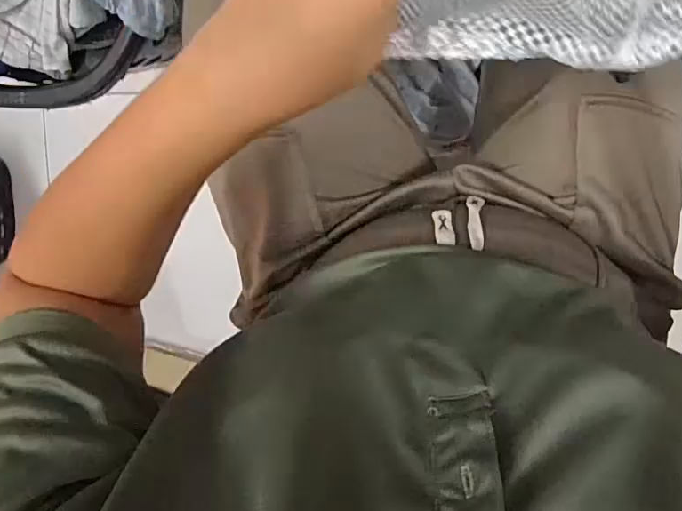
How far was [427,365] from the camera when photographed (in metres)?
0.256

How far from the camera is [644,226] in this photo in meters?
0.366

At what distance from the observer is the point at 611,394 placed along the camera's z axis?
0.209 metres

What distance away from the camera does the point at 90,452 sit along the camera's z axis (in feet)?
0.656

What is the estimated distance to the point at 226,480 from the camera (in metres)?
0.201

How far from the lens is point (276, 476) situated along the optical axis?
0.672 ft

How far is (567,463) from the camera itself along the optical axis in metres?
0.191

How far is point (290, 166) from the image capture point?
391 millimetres

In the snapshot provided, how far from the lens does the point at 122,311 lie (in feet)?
0.938
